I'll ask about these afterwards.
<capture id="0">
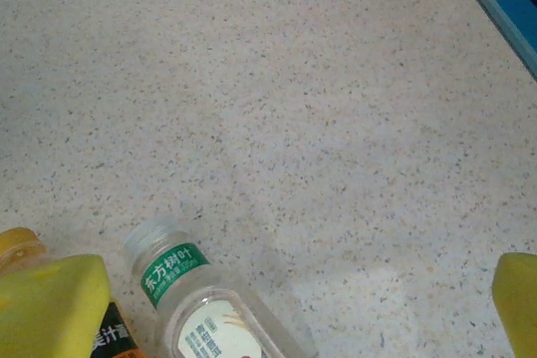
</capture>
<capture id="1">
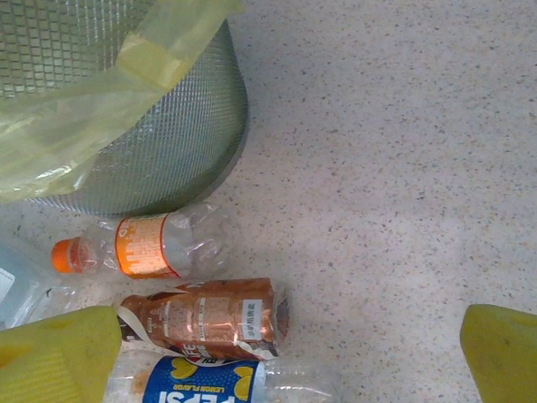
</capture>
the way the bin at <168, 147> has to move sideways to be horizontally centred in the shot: right.
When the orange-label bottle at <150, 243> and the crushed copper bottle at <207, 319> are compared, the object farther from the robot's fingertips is the orange-label bottle.
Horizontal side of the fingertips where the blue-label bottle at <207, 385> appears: left
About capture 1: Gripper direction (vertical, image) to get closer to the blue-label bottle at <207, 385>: down.
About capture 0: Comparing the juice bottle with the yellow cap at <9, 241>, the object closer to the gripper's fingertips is the juice bottle.
